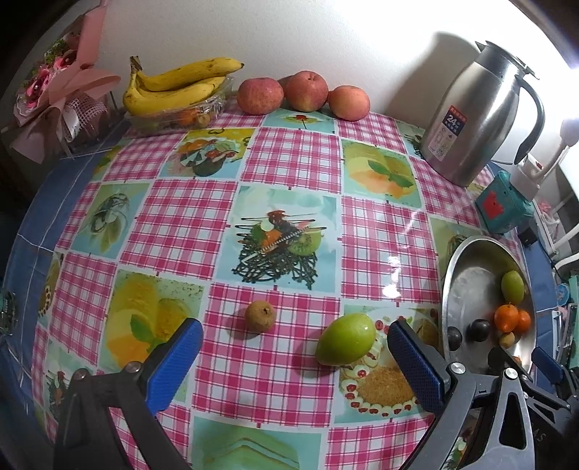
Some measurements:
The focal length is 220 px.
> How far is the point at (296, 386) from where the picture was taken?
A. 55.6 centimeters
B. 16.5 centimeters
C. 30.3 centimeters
B.
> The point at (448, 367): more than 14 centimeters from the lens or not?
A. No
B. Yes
A.
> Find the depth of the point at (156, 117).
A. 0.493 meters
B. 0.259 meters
B.
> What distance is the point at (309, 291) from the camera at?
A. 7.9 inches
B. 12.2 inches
A.
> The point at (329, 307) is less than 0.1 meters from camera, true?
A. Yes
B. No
B.
